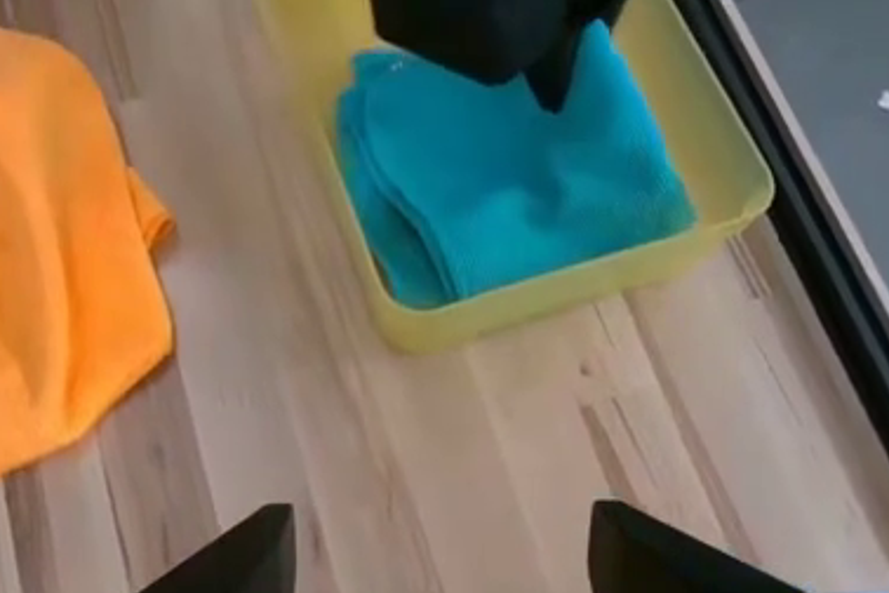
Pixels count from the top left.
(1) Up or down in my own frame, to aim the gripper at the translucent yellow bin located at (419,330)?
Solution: down
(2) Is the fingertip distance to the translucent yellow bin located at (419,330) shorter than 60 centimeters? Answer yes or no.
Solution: yes
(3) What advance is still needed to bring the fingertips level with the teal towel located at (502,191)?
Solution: roughly 30.8 centimeters
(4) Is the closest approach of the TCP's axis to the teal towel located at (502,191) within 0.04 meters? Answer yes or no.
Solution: no
